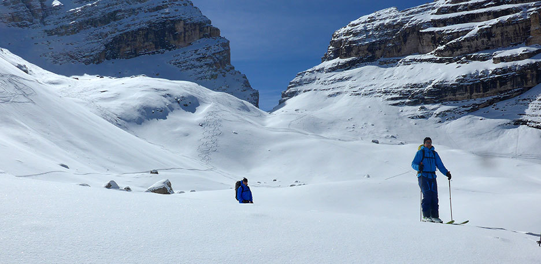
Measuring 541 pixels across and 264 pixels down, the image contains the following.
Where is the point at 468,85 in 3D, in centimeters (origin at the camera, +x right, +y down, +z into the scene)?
(3493, -811, 6122)

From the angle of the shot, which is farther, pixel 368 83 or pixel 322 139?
pixel 368 83

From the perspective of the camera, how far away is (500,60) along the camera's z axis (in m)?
63.3

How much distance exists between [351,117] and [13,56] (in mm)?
47506

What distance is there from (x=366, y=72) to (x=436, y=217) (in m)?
74.0

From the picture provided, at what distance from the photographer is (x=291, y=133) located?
3978cm

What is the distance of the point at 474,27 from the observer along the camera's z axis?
70875mm

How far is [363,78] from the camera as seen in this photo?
244 ft

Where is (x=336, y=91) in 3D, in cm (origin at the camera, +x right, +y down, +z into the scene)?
(1342, -822, 7100)

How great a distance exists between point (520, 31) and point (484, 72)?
40.9ft

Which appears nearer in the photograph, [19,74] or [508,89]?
[19,74]

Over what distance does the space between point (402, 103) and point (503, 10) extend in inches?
1258

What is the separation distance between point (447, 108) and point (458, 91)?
16.4 feet

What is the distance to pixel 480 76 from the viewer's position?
6162 cm

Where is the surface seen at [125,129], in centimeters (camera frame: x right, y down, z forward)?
(-1379, -25, 3291)

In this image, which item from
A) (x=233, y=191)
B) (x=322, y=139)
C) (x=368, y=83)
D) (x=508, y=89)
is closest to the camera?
(x=233, y=191)

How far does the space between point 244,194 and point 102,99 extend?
3422cm

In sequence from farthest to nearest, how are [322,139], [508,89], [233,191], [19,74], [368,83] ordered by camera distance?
[368,83] > [508,89] > [322,139] > [19,74] > [233,191]

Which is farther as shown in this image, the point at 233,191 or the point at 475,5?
the point at 475,5

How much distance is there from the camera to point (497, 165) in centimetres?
3123

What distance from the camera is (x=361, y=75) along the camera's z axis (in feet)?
250

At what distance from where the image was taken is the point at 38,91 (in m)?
22.0

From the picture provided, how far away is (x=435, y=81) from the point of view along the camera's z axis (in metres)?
64.2
